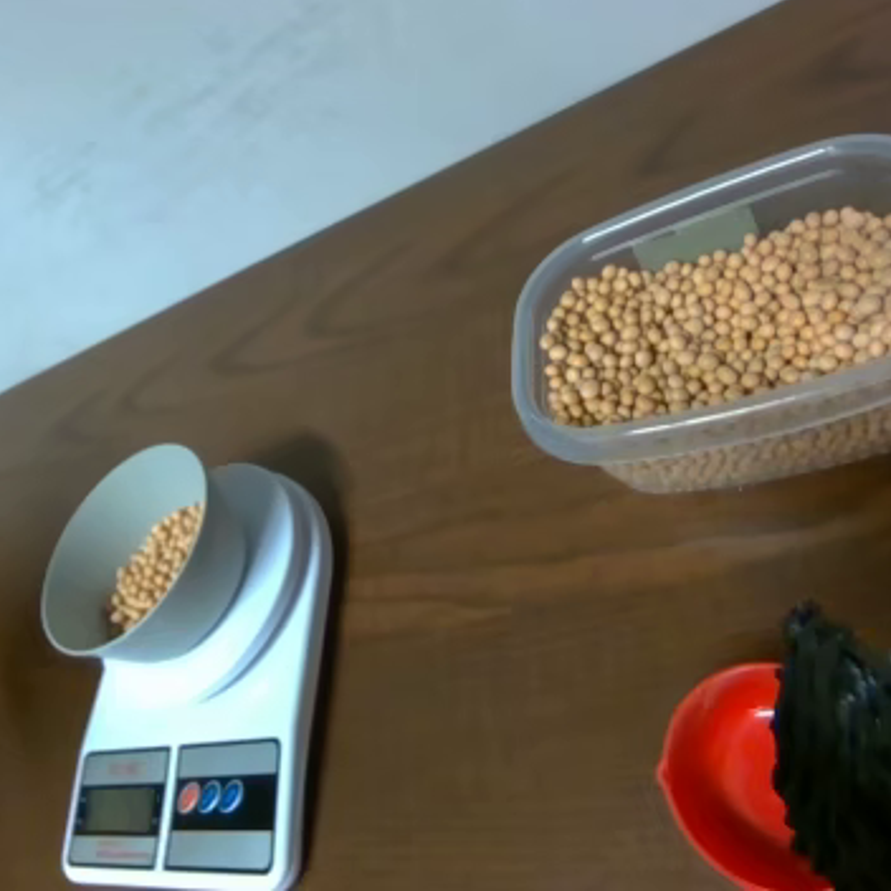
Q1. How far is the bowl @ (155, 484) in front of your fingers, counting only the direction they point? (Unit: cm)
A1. Around 34.0cm to go.

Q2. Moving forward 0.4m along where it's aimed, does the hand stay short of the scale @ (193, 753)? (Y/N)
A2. N.

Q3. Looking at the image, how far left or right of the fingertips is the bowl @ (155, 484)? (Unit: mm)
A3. 108mm to the left, approximately.

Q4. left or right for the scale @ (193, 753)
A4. The scale @ (193, 753)? left.

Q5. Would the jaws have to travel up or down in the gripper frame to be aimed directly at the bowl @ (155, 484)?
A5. In the gripper's frame, the vertical direction toward the bowl @ (155, 484) is down.

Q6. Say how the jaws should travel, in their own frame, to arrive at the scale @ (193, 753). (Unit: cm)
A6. You'd move 7.4cm to the left, 23.9cm down and 22.8cm forward.

